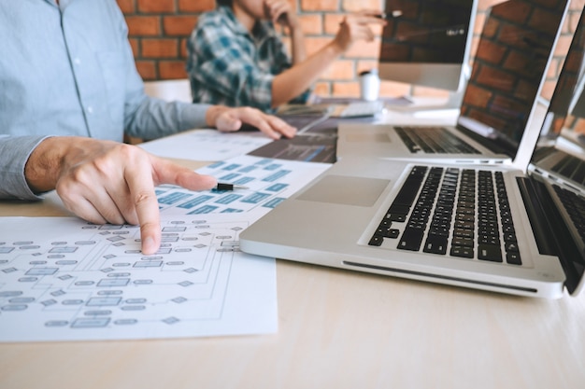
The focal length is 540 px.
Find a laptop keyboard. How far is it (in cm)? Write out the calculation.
Location: (452, 215)
Edges: (389, 209), (512, 222)
Apparent size = √((512 − 389)² + (222 − 209)²) = 124 px
Actual size ≈ 11.2 cm
Depth = focal length × actual size / apparent size = 540 × 11.2 / 124 = 48.8 cm
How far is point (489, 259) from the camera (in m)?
0.419
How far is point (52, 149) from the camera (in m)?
0.579
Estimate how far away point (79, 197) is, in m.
0.520
